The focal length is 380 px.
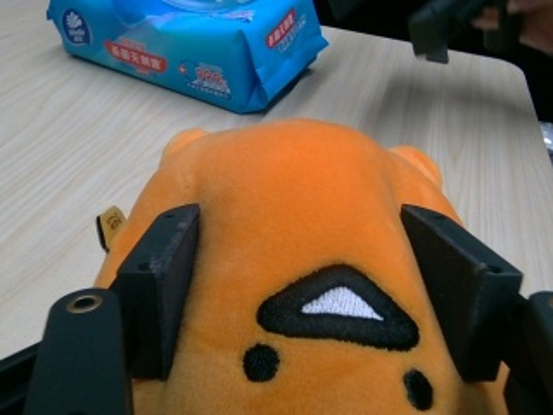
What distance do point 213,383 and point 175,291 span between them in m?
0.02

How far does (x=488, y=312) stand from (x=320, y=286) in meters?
0.03

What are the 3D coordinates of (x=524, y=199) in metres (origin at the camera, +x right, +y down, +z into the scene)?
(0.156, -0.005, 0.239)

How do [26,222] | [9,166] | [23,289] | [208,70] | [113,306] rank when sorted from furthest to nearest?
[208,70] → [9,166] → [26,222] → [23,289] → [113,306]

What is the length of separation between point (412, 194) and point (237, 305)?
0.07 metres

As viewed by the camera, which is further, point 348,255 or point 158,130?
point 158,130

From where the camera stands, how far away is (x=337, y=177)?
0.302 ft

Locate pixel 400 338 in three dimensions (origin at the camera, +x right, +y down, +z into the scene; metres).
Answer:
(0.024, 0.025, 0.073)

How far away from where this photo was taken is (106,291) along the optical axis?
6.7 cm

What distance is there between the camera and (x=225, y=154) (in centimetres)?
10.4

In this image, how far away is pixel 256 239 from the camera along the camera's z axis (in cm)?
8.5

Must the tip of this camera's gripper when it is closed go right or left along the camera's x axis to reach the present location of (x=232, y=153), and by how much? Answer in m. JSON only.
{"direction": "left", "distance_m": 0.018}

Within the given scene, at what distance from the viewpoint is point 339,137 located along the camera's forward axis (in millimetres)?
103

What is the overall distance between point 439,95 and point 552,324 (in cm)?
30.2

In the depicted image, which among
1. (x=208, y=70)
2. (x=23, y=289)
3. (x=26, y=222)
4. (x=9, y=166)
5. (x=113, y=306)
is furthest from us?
(x=208, y=70)

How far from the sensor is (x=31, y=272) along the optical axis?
17.5 centimetres

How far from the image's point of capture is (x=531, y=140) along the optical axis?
28.7cm

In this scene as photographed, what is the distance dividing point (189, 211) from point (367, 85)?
27.8 cm

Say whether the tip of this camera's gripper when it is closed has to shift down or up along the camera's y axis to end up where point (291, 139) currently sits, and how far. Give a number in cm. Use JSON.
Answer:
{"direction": "up", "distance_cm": 2.6}

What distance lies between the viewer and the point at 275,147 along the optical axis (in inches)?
3.83

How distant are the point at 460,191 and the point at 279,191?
189 mm

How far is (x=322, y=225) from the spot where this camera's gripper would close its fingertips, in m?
0.03

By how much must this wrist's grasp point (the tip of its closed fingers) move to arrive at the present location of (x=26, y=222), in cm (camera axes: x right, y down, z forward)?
(-14.0, 0.0, 8.3)

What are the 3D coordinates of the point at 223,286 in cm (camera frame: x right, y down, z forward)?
(-1.1, 1.7, 8.1)

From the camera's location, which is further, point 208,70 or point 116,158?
point 208,70

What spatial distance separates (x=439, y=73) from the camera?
355 mm

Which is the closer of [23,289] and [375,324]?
[375,324]
